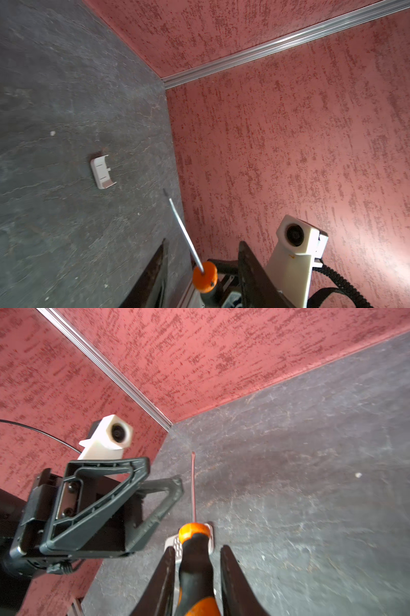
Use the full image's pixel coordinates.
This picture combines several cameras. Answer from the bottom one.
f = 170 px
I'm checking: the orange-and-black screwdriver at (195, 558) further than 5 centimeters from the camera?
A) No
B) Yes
B)

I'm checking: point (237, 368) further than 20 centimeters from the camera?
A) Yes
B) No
A)

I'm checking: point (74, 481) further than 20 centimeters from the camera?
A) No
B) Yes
A)

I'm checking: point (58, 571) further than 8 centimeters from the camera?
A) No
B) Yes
B)

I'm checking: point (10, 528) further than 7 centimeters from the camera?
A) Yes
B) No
A)

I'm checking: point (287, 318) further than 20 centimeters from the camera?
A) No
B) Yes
B)

